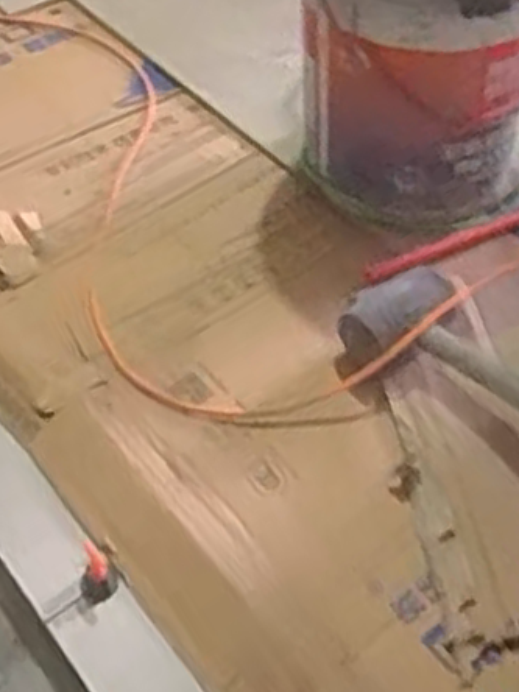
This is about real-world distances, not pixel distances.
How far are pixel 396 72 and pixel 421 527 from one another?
0.446 meters

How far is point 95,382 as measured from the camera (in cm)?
106.6

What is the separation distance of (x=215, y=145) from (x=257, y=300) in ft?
0.923

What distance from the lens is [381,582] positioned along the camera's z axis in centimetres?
92.1

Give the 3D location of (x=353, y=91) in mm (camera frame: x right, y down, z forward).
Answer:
(102, -277, 1071)

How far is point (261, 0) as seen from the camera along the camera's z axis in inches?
79.55

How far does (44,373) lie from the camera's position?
1.077 meters

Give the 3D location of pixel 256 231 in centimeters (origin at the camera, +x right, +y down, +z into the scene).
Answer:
(-0.4, -13.8, 120.2)

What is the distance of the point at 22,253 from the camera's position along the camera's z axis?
1183mm

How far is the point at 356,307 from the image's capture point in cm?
109.6

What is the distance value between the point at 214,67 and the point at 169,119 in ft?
2.370

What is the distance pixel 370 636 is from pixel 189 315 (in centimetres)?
40.1

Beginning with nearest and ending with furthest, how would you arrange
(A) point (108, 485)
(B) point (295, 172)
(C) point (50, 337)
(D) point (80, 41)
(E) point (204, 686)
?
(E) point (204, 686) < (A) point (108, 485) < (C) point (50, 337) < (B) point (295, 172) < (D) point (80, 41)

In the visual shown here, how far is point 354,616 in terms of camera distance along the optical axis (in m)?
0.902

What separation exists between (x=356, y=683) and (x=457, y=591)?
0.390 feet

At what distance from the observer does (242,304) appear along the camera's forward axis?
1.128 meters

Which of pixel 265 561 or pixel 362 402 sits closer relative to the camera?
pixel 265 561

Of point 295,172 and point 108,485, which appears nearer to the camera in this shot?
point 108,485

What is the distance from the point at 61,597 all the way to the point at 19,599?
0.072 m

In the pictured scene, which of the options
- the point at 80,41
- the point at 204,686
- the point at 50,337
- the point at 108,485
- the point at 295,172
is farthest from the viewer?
the point at 80,41

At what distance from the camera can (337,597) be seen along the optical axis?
0.913 metres

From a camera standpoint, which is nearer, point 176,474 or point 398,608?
point 398,608

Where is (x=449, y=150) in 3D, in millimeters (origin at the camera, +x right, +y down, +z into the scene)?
(211, -217, 1100)
